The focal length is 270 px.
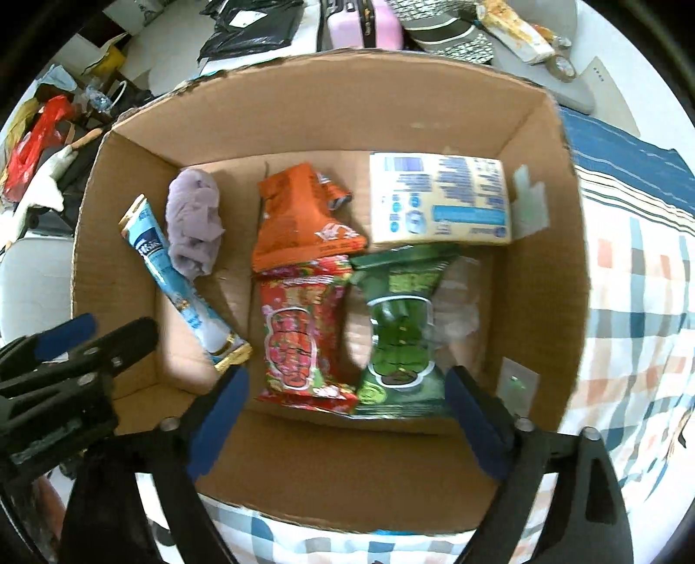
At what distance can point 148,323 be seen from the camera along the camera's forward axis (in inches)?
4.46

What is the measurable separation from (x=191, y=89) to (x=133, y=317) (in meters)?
0.21

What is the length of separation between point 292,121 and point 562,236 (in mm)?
196

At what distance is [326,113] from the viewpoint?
158 millimetres

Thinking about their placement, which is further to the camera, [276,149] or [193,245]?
[276,149]

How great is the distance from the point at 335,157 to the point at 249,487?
0.26 metres

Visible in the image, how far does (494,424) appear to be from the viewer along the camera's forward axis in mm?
68

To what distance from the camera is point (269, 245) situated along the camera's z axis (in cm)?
16.9

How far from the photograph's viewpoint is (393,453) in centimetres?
17.2

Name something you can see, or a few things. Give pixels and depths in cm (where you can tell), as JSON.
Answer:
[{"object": "checked bedspread", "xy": [634, 295]}, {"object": "cream tissue pack", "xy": [439, 198], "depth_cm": 15.2}, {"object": "red snack bag", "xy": [300, 329], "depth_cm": 18.2}, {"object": "green snack bag", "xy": [400, 329], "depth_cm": 15.5}, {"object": "orange snack bag", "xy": [300, 216], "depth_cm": 16.8}, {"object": "open cardboard box", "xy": [542, 260], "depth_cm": 12.7}]

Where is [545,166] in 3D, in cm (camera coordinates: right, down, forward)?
(12.0, -7.7, 11.3)

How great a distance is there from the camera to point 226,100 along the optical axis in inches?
5.38

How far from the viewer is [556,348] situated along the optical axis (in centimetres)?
10.8

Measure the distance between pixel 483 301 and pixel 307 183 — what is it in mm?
161

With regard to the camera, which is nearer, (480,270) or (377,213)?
(377,213)

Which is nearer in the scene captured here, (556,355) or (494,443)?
(494,443)

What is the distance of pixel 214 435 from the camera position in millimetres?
75

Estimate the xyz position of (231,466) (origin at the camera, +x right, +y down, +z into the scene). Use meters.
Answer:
(-0.075, 0.113, 0.140)
